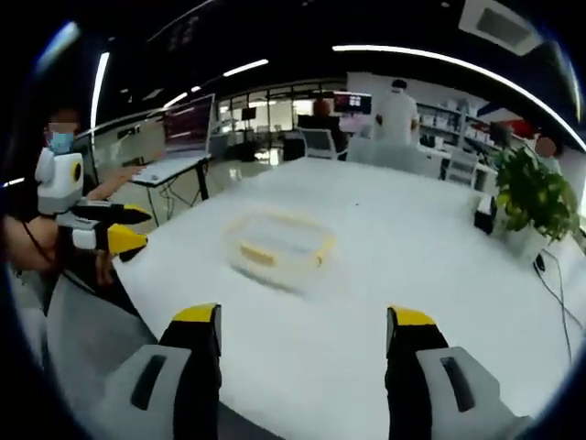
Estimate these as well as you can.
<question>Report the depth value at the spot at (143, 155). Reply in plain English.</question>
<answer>The distance between the lens and the spot at (143, 155) is 159.8 in.</answer>
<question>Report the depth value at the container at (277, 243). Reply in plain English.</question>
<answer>The distance between the lens and the container at (277, 243) is 16.5 in.</answer>
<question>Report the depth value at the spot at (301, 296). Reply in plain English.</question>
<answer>The distance between the lens and the spot at (301, 296) is 11.6 in.</answer>
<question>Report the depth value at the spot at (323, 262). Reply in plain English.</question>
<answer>The distance between the lens and the spot at (323, 262) is 14.3 in.</answer>
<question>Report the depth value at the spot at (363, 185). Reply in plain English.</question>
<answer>The distance between the lens and the spot at (363, 185) is 29.5 in.</answer>
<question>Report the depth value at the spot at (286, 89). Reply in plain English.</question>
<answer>The distance between the lens and the spot at (286, 89) is 200.5 in.</answer>
